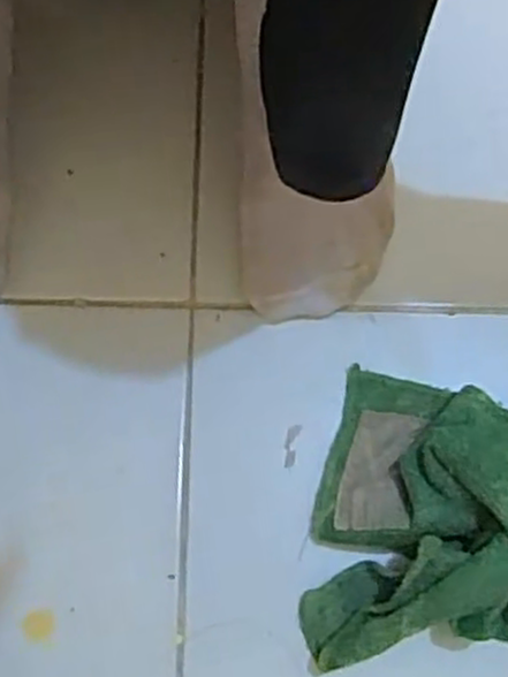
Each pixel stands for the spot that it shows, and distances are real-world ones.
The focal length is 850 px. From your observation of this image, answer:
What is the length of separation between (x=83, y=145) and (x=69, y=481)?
21.0 cm

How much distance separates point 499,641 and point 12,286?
13.57 inches

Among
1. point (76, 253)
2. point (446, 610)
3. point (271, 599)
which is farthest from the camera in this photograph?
point (76, 253)

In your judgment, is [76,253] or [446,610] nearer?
[446,610]

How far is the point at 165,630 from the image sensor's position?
453mm

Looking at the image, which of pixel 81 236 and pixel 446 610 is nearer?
pixel 446 610

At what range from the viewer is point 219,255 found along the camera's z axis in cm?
51.7

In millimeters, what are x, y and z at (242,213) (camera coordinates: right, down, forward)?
(-7, -75, 515)

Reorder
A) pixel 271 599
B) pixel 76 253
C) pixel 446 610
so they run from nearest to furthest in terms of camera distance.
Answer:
pixel 446 610 → pixel 271 599 → pixel 76 253

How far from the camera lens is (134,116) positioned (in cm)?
54.3

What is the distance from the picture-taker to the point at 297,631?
1.476ft

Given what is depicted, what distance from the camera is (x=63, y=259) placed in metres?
0.525

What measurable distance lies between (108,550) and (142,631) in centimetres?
4.7

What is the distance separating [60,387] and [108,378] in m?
0.028

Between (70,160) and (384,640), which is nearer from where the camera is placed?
(384,640)

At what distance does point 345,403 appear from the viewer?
49.1 centimetres

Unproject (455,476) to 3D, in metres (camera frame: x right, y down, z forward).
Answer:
(0.107, 0.073, 0.442)

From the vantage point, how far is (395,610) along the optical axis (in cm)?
42.1

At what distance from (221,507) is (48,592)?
10.3 centimetres

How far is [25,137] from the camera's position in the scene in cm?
53.7

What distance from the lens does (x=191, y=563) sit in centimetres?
46.5

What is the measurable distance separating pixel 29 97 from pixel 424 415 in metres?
0.309

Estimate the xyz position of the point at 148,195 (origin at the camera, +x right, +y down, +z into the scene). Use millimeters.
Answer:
(-66, -89, 537)
